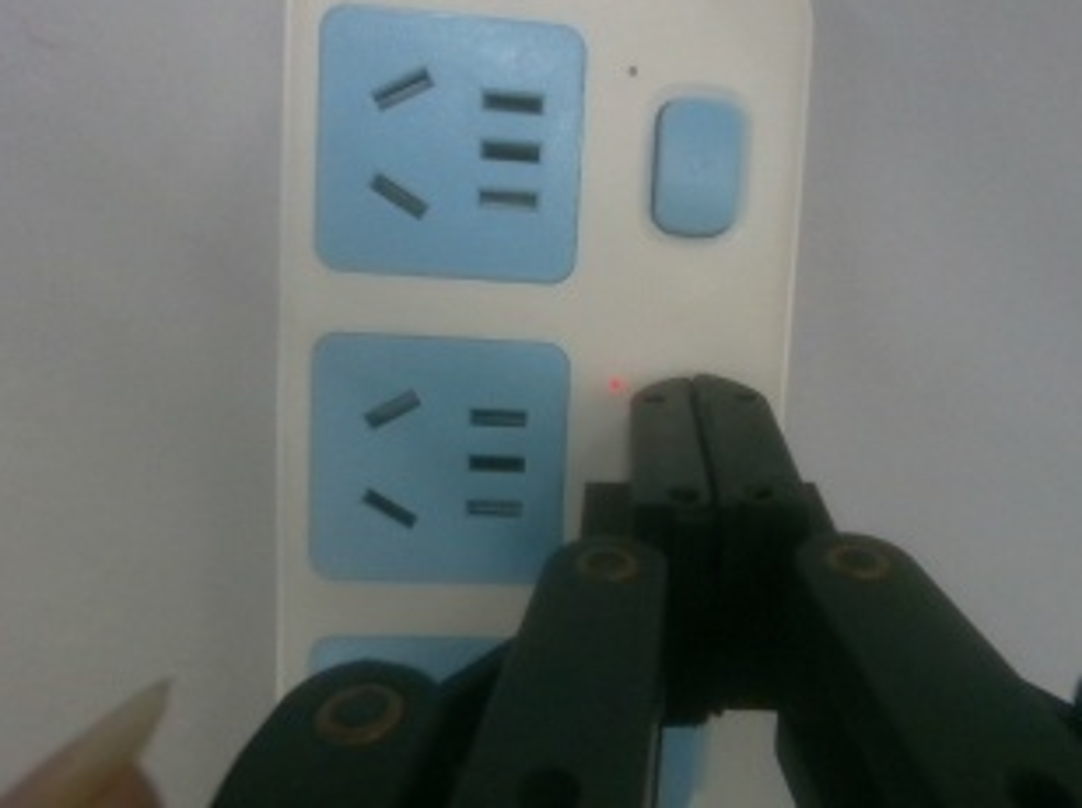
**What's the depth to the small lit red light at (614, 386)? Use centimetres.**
10.5

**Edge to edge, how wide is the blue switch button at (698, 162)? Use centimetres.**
1.2

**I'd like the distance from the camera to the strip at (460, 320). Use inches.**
4.0

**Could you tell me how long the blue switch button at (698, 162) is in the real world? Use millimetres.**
18

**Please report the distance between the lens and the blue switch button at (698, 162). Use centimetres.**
10.2

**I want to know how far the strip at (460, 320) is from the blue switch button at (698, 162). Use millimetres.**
38

